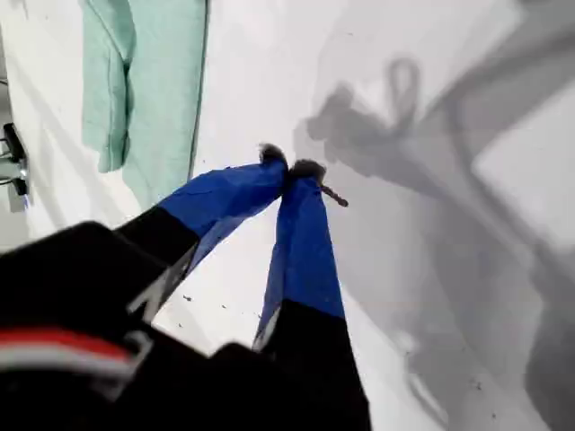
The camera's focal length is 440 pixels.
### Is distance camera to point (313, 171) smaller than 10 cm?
no

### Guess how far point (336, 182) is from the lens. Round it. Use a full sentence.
Along the camera's viewing axis, point (336, 182) is 17 cm out.

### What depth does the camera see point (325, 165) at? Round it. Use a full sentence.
Measured from the camera, point (325, 165) is 17 cm away.

